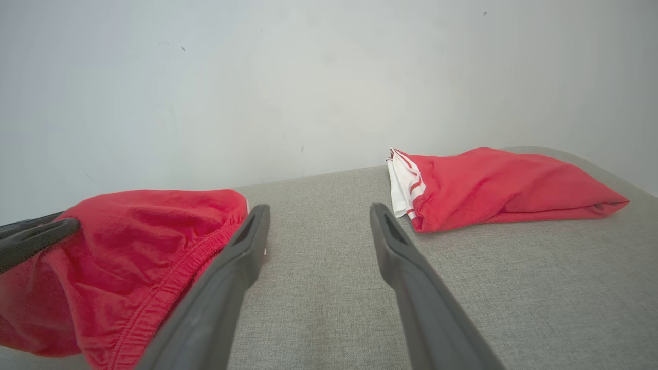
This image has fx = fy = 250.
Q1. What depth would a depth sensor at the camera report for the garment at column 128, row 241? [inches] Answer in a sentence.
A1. Relative to the camera, the garment at column 128, row 241 sits at a depth of 6.9 inches.

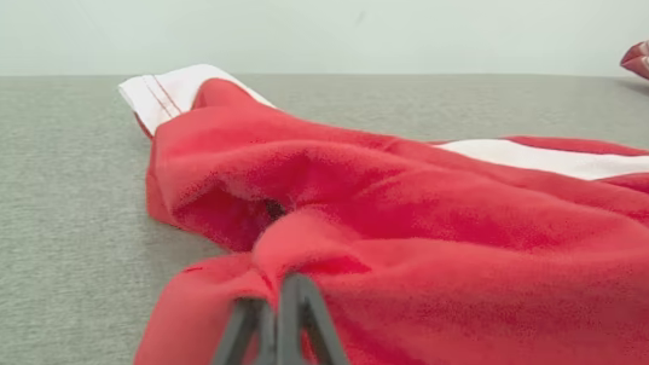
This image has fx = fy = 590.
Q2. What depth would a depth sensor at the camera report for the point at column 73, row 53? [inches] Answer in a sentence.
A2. Relative to the camera, the point at column 73, row 53 sits at a depth of 19.6 inches.

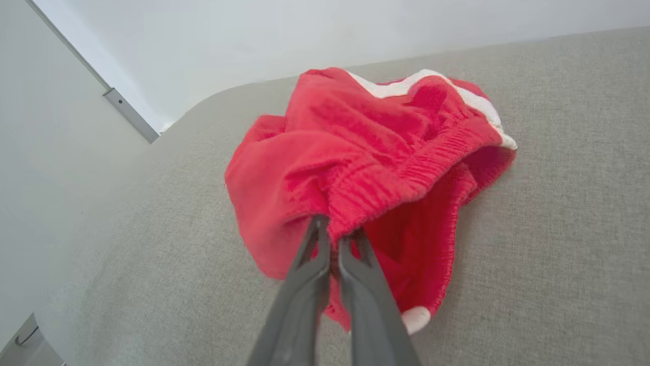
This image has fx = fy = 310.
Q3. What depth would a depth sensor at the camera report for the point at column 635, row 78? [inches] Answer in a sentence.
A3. Relative to the camera, the point at column 635, row 78 sits at a depth of 8.1 inches.

